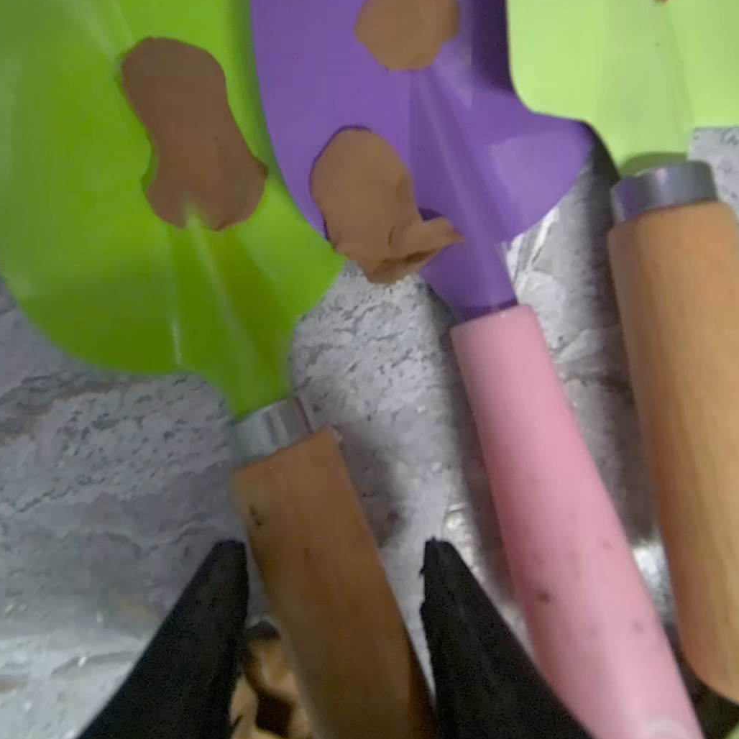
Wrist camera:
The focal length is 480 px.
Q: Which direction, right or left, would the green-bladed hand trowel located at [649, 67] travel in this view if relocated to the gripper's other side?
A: left
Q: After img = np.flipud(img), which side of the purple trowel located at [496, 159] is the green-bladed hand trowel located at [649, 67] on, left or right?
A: right
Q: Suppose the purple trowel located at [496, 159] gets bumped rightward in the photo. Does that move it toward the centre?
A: no
